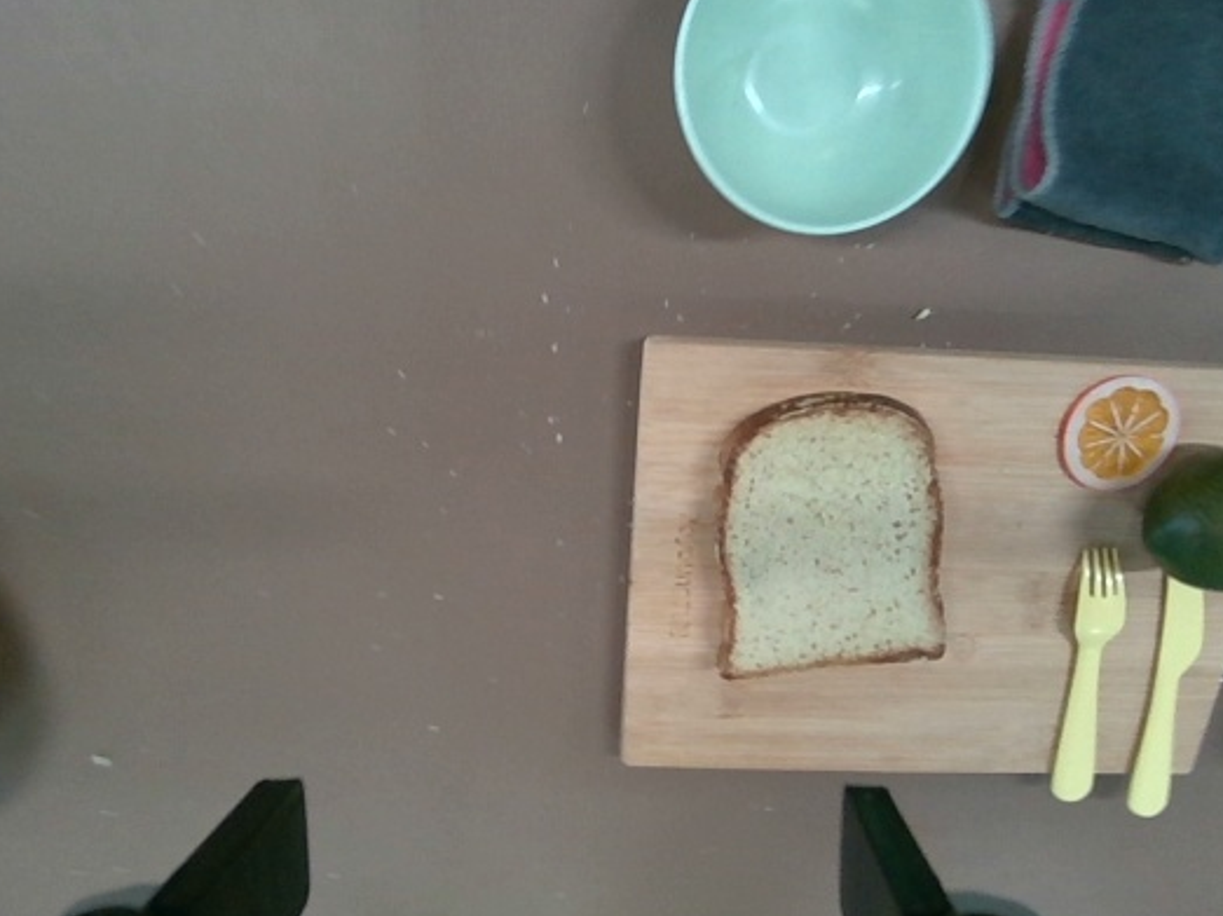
which direction does the wooden cutting board at 978,708 need to be dragged to reach the knife at 1181,636, right or left?
Right.
Compared with 0.11 m, is the orange slice at 1118,432 narrower? Answer yes or no.
Yes.
Which lateral direction should the fork at 1102,589 be displaced in so that it is horizontally centred in the frame, the camera remaining stationary?
Left.
which way must the orange slice at 1118,432 travel sideways to end up centred in the photo?
Left.
If someone slid the orange slice at 1118,432 over to the fork at 1102,589, would it travel up or down in the frame?
Down.
Looking at the frame, which way is the orange slice at 1118,432 from the knife at 1181,636, up or down?
Up.
To get to the orange slice at 1118,432, does the wooden cutting board at 978,708 need to travel up or down in the frame?
Up.
